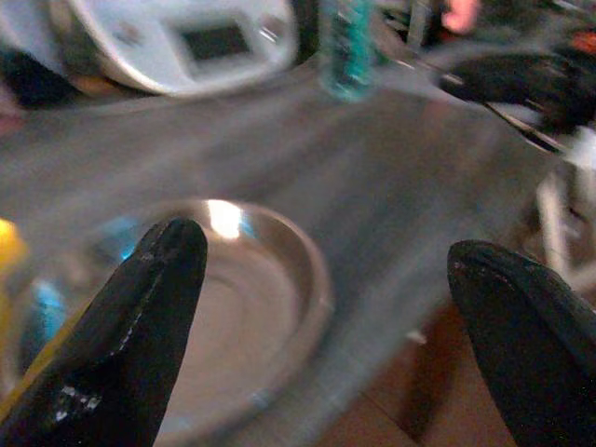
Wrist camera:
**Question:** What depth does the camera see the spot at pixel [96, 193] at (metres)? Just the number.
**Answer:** 0.331

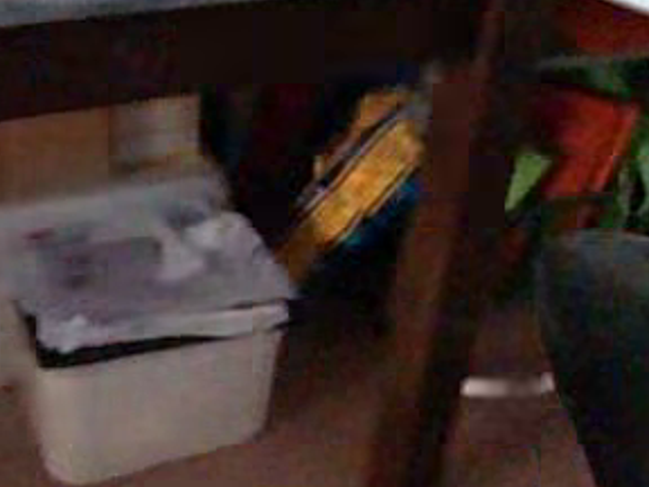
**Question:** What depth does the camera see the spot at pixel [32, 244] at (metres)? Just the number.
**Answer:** 1.091

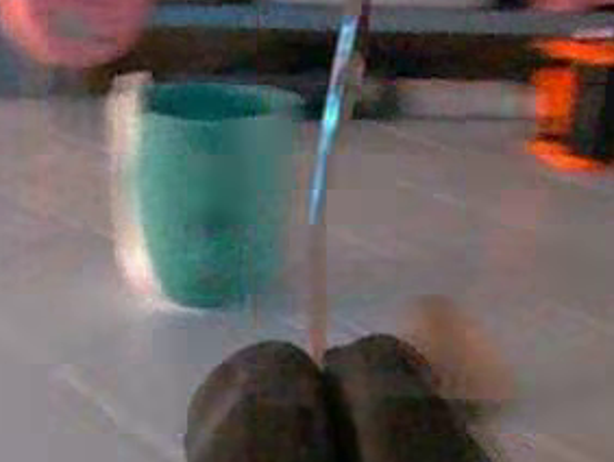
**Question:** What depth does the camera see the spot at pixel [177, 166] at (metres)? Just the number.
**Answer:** 0.362

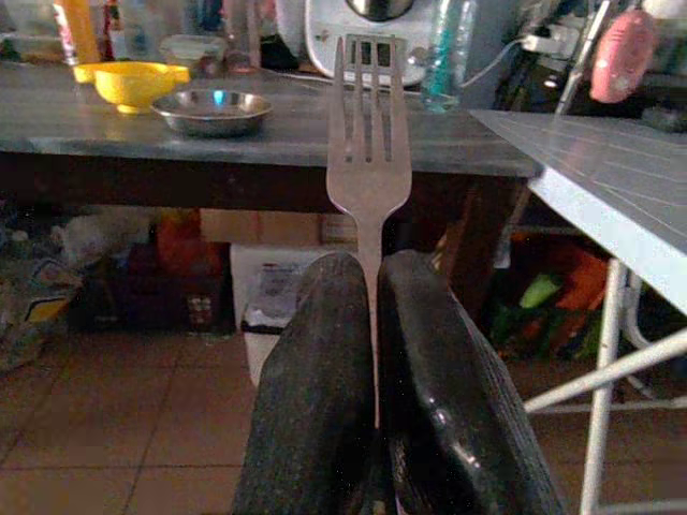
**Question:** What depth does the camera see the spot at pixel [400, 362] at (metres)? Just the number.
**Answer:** 0.067

